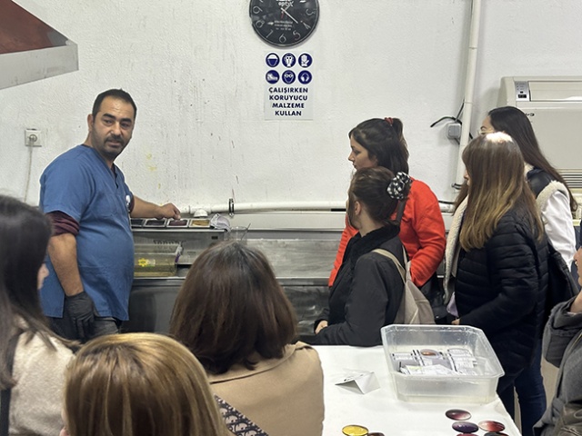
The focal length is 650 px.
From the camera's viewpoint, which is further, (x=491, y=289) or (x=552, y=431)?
(x=491, y=289)

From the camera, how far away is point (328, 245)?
10.7 ft

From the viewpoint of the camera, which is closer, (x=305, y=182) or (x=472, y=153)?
(x=472, y=153)

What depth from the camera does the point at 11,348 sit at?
124 cm

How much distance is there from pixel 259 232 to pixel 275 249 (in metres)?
0.23

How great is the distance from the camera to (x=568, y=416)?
126 cm

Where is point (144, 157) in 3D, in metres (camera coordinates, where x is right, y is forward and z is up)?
(-0.78, 3.42, 0.32)

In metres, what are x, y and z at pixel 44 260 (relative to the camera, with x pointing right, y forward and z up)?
(-0.53, 1.38, -0.09)

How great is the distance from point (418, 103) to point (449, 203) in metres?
0.56

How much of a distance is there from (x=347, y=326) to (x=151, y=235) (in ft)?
4.18

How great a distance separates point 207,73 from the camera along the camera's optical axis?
3.34m

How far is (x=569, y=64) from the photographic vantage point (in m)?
3.33

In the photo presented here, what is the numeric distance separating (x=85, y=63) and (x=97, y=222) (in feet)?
4.28

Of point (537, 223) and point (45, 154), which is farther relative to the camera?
point (45, 154)

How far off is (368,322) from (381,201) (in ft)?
1.26

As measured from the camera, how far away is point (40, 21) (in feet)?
3.05

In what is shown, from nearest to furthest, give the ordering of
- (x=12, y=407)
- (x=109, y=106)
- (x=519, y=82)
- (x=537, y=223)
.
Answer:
(x=12, y=407)
(x=537, y=223)
(x=109, y=106)
(x=519, y=82)

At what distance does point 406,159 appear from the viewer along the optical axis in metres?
2.59

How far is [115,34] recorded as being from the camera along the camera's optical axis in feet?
10.8

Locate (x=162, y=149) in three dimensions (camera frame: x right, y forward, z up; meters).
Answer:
(-0.68, 3.42, 0.36)

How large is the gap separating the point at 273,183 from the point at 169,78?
76 centimetres

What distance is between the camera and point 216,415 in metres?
0.86

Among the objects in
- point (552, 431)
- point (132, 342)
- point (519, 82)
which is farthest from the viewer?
point (519, 82)
